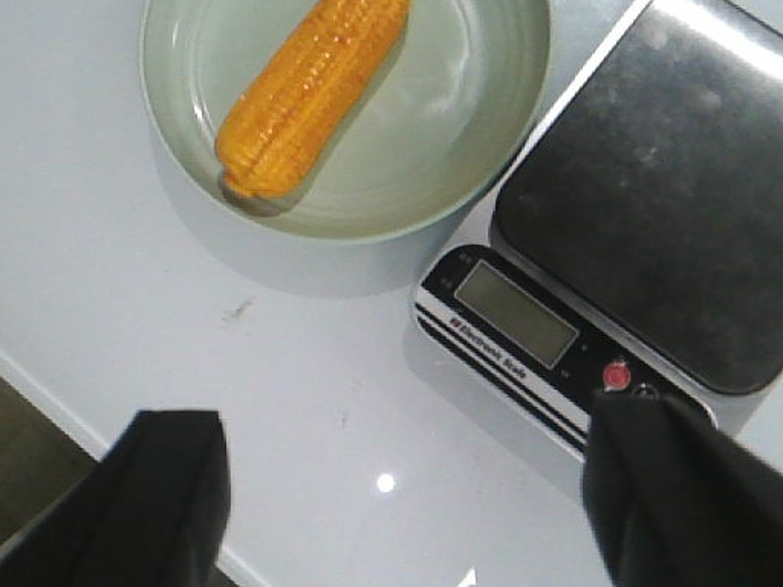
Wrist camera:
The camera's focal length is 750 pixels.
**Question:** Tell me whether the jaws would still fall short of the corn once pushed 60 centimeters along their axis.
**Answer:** No.

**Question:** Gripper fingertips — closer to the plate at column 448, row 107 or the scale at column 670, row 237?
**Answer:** The scale.

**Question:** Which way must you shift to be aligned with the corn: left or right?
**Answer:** Left.

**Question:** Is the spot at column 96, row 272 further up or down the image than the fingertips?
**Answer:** Up.

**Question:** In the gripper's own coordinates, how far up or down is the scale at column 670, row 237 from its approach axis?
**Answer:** Down 3.3 centimeters.

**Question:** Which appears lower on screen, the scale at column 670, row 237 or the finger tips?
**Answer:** The finger tips.

